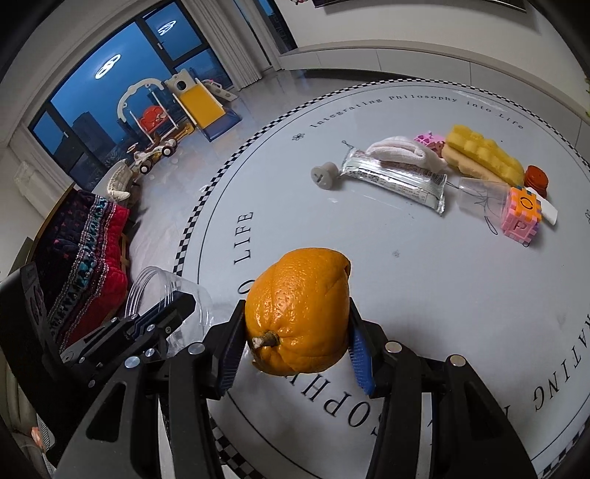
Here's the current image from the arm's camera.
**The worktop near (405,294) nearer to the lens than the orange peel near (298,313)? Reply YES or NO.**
NO

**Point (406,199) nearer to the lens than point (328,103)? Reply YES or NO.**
YES

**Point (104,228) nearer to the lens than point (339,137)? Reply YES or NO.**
NO

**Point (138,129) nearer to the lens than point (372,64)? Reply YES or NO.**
NO

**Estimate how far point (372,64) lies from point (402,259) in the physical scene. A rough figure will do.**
1608 mm or so.

